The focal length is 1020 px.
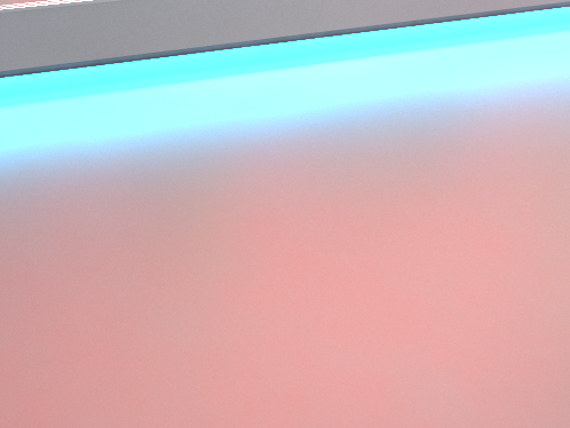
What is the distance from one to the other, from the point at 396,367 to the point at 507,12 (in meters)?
1.76

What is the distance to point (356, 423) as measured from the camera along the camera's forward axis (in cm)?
155

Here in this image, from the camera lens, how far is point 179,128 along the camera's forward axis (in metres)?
2.37

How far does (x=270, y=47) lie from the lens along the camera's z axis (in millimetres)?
2818

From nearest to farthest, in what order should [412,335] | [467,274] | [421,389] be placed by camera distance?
[421,389], [412,335], [467,274]

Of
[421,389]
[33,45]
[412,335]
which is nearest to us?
[421,389]

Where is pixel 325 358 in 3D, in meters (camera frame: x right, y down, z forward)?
(0.07, 0.24, 1.68)

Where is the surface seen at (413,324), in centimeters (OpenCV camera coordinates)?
(22, 19, 176)

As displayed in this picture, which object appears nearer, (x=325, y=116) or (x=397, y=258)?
(x=397, y=258)

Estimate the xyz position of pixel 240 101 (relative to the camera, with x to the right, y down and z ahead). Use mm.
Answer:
(-109, -280, 2511)

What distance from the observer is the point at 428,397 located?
160 cm

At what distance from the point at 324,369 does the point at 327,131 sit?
2.80 ft

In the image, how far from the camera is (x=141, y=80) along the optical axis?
2602 mm

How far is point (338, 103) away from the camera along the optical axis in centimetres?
252

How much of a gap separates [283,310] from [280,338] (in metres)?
0.08

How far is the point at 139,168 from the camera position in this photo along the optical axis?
2205 mm

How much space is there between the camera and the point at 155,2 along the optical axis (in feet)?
8.02

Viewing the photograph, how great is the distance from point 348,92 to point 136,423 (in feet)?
4.16

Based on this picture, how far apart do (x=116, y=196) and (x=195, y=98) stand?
0.50m

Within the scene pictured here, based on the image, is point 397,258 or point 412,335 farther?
point 397,258

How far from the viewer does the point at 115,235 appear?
77.9 inches

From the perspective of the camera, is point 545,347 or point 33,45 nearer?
point 545,347

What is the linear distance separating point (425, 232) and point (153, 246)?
1.75ft
